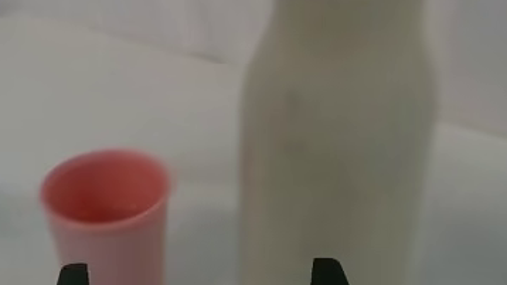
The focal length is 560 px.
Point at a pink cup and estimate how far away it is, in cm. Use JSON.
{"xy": [104, 196], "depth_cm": 31.7}
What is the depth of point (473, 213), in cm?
38.5
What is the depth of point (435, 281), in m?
0.330
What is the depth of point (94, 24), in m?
0.730
